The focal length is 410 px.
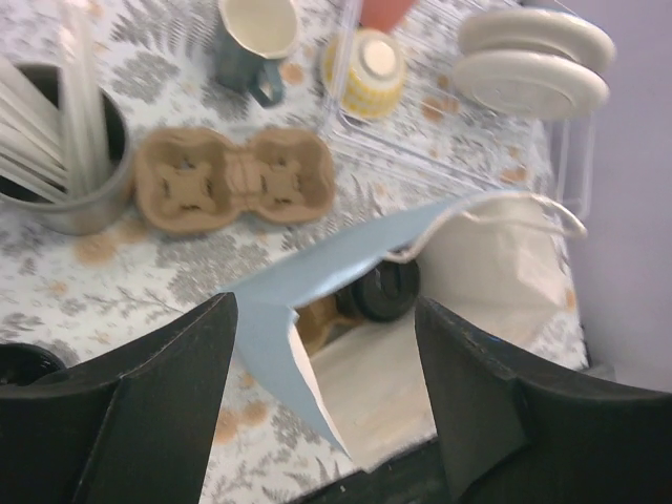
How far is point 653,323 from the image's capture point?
0.66 meters

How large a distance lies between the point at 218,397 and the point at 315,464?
0.44 metres

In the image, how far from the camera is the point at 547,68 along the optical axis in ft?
1.54

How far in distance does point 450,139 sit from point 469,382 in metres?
0.61

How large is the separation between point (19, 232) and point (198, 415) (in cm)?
40.3

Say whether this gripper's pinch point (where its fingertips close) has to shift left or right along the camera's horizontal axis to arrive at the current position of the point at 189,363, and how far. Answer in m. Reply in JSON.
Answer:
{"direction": "left", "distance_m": 0.033}

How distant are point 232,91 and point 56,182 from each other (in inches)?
9.60

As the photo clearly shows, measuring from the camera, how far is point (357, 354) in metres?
0.42

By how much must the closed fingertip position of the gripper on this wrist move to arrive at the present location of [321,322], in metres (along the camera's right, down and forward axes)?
(-0.005, 0.058, 0.319)

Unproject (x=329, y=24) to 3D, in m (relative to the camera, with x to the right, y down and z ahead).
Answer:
(0.002, -0.319, 0.565)

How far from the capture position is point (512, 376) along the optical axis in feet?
0.25

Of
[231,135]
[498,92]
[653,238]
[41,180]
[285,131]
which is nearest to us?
[41,180]

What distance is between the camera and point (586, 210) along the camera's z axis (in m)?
0.72

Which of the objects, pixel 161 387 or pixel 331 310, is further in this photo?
pixel 331 310

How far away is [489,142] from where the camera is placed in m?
0.67

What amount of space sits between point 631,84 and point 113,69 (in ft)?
2.41

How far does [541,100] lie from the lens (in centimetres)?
54.5

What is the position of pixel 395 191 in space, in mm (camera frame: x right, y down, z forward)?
(96, -92, 589)

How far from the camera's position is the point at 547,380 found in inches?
2.90

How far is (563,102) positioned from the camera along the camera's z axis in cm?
53.1

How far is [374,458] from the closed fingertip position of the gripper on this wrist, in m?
0.15

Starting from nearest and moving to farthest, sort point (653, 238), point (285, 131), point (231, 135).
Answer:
point (285, 131) → point (231, 135) → point (653, 238)

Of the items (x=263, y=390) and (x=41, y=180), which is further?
(x=263, y=390)

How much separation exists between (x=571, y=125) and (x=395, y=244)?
642 mm

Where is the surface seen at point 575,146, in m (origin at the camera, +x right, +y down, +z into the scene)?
(0.440, -0.194, 0.723)

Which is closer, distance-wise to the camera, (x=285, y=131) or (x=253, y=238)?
(x=285, y=131)

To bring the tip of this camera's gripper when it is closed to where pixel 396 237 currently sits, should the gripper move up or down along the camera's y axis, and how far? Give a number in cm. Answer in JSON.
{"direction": "up", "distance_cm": 3.0}
